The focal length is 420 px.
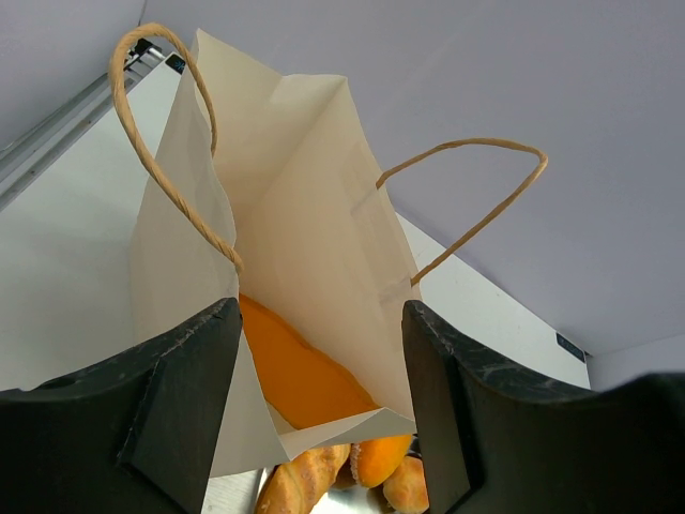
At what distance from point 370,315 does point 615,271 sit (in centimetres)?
73.4

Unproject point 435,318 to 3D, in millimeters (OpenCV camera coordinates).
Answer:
(29, 16, 121)

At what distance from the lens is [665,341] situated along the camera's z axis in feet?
3.042

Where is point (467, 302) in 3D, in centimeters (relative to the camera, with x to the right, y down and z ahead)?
(26.1, 8.1, 82.6)

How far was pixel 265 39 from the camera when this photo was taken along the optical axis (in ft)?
2.030

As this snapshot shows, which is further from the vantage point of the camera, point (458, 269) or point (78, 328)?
point (458, 269)

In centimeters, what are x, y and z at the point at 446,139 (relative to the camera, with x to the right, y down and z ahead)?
(18.3, -19.8, 68.3)

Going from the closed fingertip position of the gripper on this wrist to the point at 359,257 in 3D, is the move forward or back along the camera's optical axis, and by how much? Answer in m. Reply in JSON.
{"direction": "forward", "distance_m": 0.163}

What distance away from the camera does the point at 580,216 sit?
2.416 ft

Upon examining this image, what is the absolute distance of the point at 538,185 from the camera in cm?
71.0

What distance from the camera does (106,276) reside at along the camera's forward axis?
0.457 metres

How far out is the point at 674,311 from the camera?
0.859m

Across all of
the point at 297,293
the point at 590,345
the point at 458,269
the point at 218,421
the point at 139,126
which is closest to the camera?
the point at 218,421

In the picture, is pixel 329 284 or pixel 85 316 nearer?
pixel 329 284

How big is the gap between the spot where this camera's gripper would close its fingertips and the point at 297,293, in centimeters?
24.9

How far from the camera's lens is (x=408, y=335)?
0.446 feet

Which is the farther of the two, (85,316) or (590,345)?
(590,345)

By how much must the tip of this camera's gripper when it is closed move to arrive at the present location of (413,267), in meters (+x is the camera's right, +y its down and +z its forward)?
(0.057, -0.013, 0.125)

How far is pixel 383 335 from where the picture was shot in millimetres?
291

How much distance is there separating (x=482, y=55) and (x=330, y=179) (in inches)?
14.97

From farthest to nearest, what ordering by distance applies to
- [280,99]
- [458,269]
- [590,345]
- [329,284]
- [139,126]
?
[590,345] > [458,269] > [139,126] > [329,284] > [280,99]

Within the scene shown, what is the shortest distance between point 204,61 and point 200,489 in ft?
0.823

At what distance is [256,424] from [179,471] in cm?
10.2

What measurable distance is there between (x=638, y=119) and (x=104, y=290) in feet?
2.399

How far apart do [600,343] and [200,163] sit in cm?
106.8

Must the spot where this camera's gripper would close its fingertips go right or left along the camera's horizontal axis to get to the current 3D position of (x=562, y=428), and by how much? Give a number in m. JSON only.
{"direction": "right", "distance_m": 0.031}

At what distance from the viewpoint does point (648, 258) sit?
772 mm
